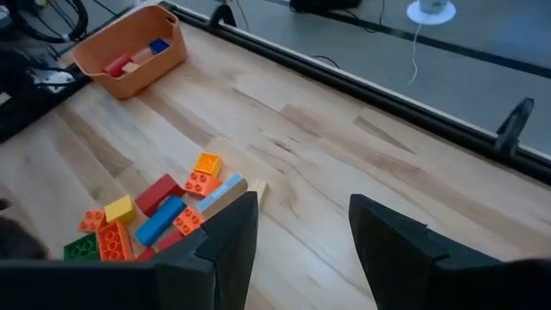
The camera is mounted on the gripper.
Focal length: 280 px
- How wide does the orange bin measure in mm?
- 206 mm
- Which one is deeper in the image, the blue block located at 153,227 or the orange bin?
- the orange bin
- How far apart, point to point, are the blue block located at 153,227 and the orange bin located at 151,24 in mm?
- 475 mm
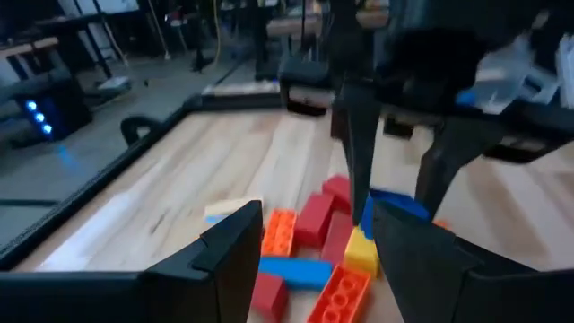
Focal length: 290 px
- Which one is deeper in the image, the red block located at 314,219 or the yellow block located at 361,256?
- the red block
- How far apart, point to point, are the orange brick located at 278,239 and the red block located at 314,219 in mm?
- 43 mm
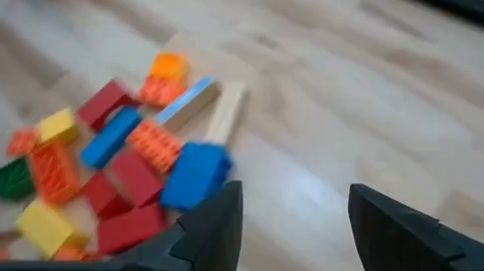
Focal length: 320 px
- How far apart, point to point, are the blue block located at 96,154 and the small red block located at 109,204 in mm?
- 66 mm
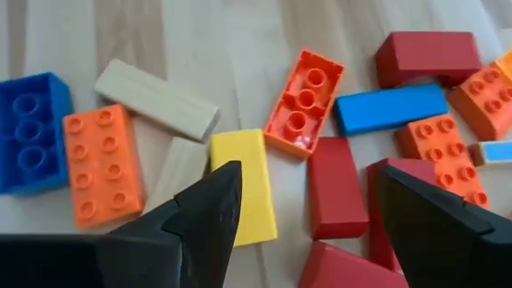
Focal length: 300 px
- How far apart, point to point, are the yellow block located at 237,145 and the blue block located at 31,100 in mm?
- 121 mm
